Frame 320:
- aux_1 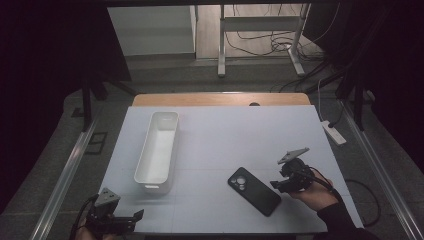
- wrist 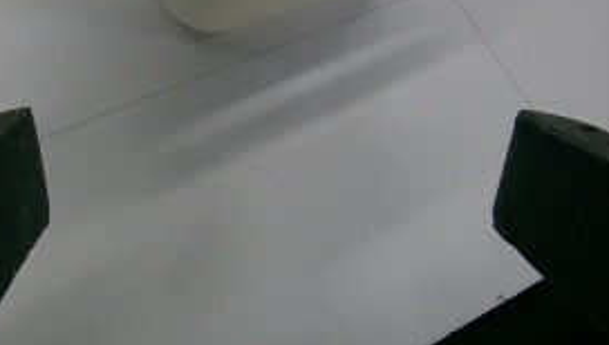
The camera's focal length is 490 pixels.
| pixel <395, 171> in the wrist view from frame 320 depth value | 16.5 cm |
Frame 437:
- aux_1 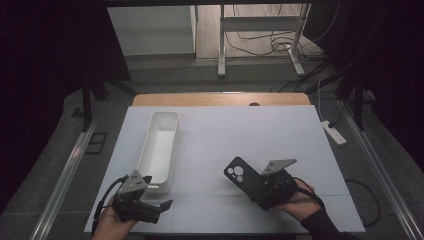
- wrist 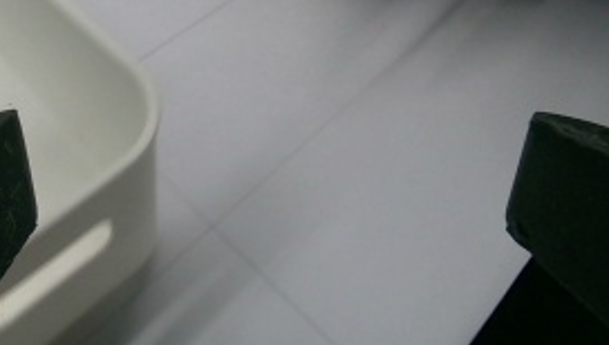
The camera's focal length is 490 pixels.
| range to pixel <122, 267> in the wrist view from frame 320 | 13.5 cm |
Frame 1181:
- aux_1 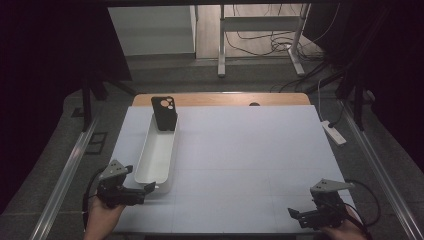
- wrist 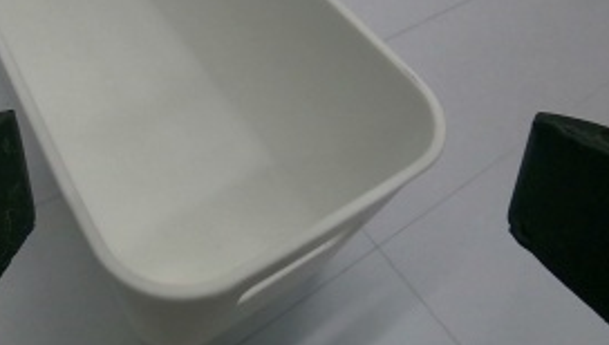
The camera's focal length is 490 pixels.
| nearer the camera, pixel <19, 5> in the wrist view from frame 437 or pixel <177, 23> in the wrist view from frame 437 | pixel <19, 5> in the wrist view from frame 437 |
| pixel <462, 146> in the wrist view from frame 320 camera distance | 17.3 cm |
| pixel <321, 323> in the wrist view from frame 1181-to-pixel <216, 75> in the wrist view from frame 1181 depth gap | 3.5 cm |
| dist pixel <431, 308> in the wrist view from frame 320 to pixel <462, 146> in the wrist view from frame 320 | 5.6 cm |
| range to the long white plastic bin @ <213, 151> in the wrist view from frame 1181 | 22.2 cm |
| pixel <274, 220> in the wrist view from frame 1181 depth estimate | 21.1 cm |
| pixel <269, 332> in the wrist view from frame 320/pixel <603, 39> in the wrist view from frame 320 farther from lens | pixel <603, 39> in the wrist view from frame 320 |
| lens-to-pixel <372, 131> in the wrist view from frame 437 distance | 24.7 cm |
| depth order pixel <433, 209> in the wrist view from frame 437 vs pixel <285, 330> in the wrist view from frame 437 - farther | pixel <433, 209> in the wrist view from frame 437 |
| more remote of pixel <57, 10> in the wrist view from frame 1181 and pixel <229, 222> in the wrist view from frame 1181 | pixel <57, 10> in the wrist view from frame 1181 |
